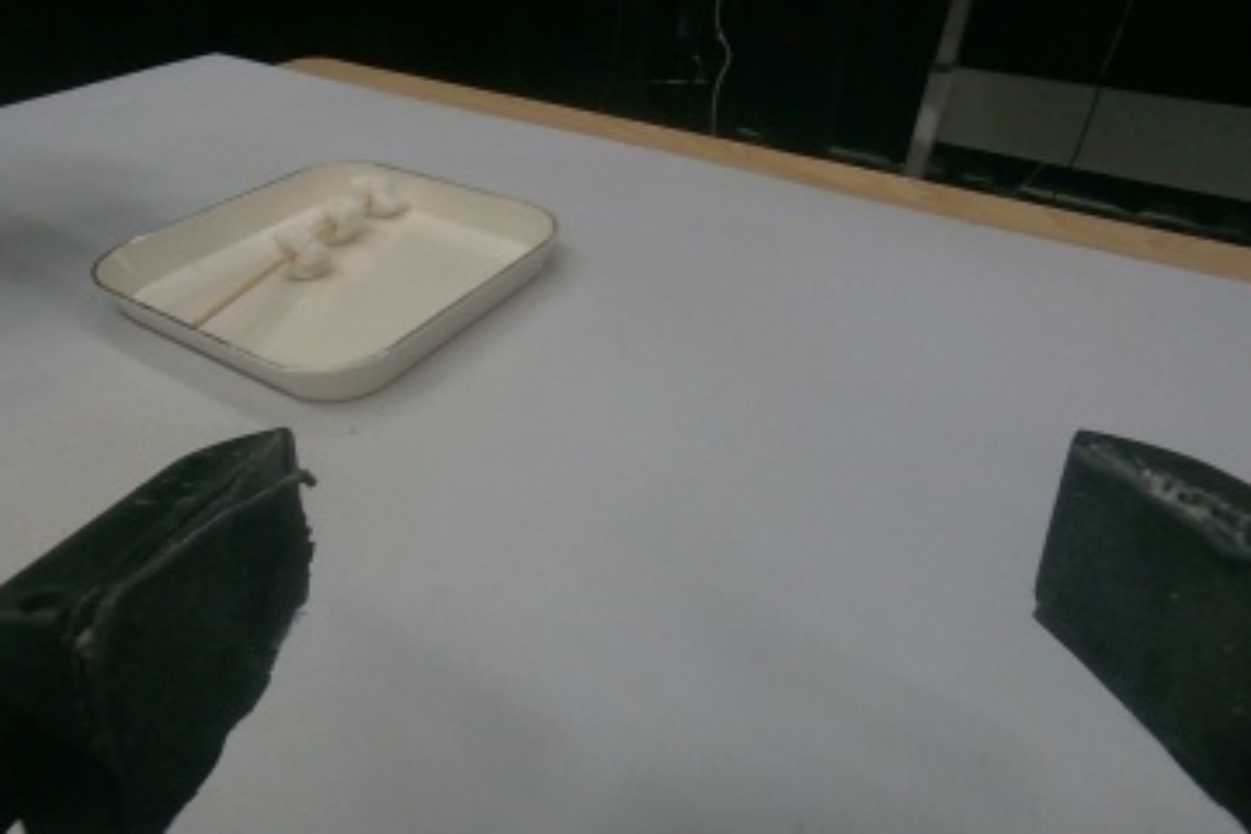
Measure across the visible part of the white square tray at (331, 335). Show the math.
Physical size ≈ 15.6 cm
Edges: (185, 342), (522, 204)
Apparent size = √((522 − 185)² + (342 − 204)²) = 364 px
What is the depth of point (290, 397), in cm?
26.2
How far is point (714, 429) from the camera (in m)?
0.253
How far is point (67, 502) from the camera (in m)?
0.224
